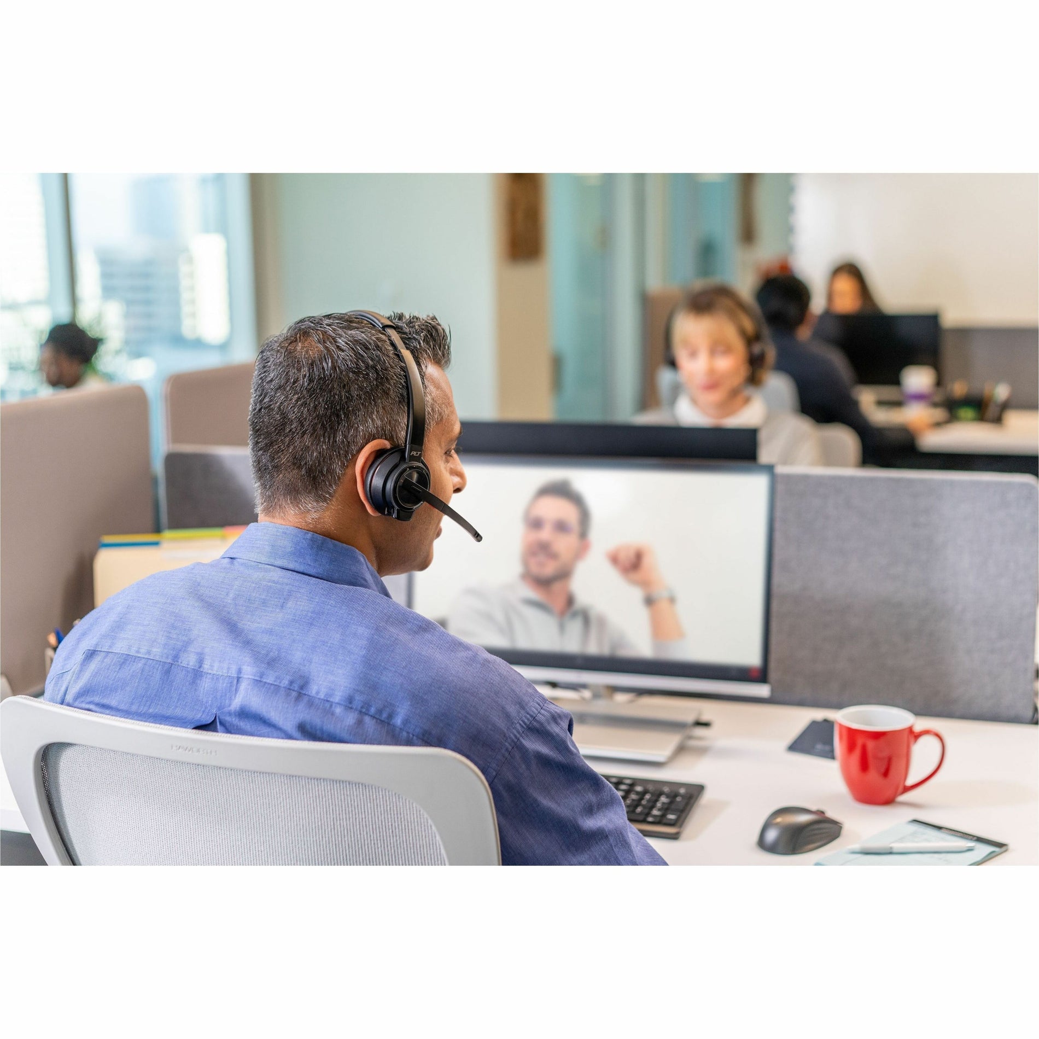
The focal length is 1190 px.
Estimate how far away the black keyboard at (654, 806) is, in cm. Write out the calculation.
Edge pixels: (604, 777), (704, 787)
Actual size ≈ 10.1 cm
Size in the image = √((704 - 604)² + (787 - 777)²) = 100 px
Depth = focal length · actual size / size in the image = 1190 · 10.1 / 100 = 120.2 cm
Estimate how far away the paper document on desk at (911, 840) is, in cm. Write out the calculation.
Edge pixels: (838, 851), (1006, 851)
Actual size ≈ 15.6 cm
Size in the image = 1006 - 838 = 168 px
Depth = focal length · actual size / size in the image = 1190 · 15.6 / 168 = 110.5 cm
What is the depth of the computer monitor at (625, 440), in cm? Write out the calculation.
Edge pixels: (459, 438), (756, 444)
Actual size ≈ 36.1 cm
Size in the image = √((756 - 459)² + (444 - 438)²) = 297 px
Depth = focal length · actual size / size in the image = 1190 · 36.1 / 297 = 144.6 cm
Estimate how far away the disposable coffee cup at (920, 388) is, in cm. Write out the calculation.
Edge pixels: (913, 364), (913, 411)
Actual size ≈ 15.5 cm
Size in the image = 411 - 364 = 47 px
Depth = focal length · actual size / size in the image = 1190 · 15.5 / 47 = 392.4 cm
